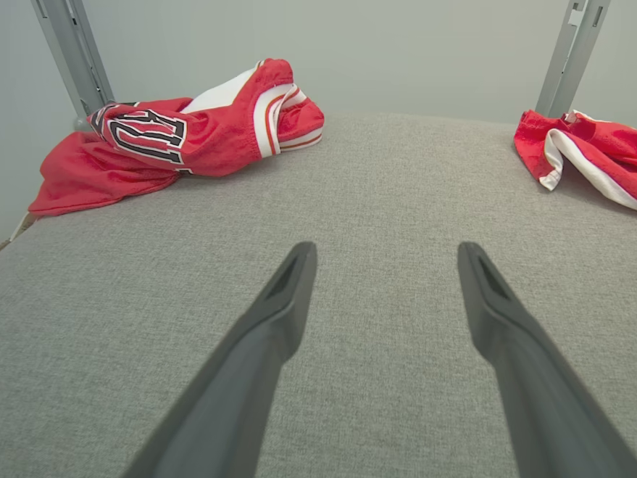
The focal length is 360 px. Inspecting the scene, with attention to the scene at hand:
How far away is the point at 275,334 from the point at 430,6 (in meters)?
0.754

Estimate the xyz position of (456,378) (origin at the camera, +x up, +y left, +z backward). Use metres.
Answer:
(-0.077, -0.076, -0.186)

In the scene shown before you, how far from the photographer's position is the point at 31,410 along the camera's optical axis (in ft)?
0.653

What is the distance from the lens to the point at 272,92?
0.352 meters

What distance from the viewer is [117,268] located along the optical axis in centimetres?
26.3

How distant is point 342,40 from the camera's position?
2.316 ft

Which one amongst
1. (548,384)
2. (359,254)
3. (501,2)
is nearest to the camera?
(548,384)

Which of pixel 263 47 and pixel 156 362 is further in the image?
pixel 263 47

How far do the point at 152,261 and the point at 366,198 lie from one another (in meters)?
0.166

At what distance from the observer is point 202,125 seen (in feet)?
1.063

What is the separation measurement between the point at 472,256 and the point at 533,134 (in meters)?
0.353

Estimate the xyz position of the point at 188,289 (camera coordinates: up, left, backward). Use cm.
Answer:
(-3.2, 8.2, -24.2)

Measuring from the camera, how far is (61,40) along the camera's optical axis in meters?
0.733

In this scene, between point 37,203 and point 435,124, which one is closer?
point 37,203

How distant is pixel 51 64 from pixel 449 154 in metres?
0.752

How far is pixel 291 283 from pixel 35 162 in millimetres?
790

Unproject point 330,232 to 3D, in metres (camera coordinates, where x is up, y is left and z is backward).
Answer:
(0.005, -0.009, -0.271)

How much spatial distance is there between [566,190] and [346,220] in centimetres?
21.0

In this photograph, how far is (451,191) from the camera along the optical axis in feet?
0.990

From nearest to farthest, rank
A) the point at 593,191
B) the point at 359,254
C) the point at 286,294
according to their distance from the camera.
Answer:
1. the point at 286,294
2. the point at 359,254
3. the point at 593,191

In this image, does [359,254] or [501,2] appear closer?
[359,254]

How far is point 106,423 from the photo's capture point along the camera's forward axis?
0.629ft

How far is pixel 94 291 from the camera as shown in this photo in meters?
0.249
